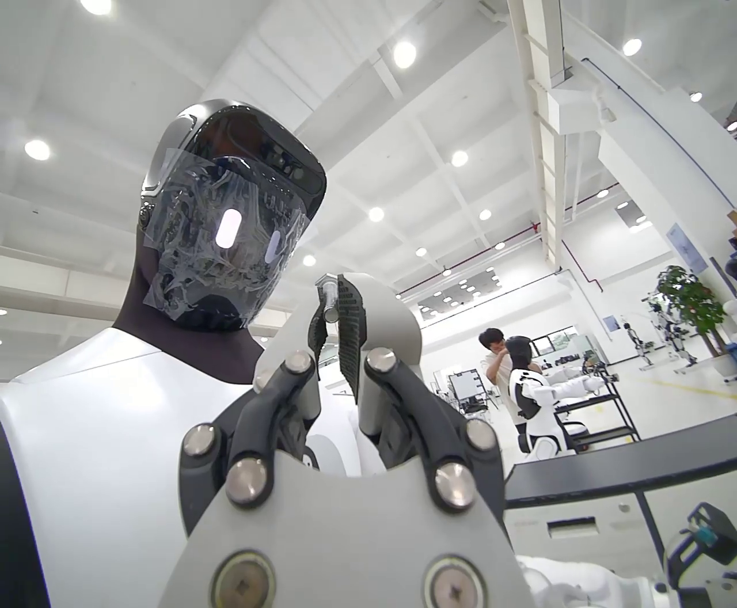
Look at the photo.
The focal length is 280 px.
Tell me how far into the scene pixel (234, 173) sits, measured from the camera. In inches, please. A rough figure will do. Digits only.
10
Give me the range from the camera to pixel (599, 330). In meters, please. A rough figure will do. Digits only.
4.51
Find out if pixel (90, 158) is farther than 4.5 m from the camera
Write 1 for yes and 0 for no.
0
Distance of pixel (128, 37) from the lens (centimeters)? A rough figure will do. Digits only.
223
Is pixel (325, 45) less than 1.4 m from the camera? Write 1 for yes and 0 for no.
0
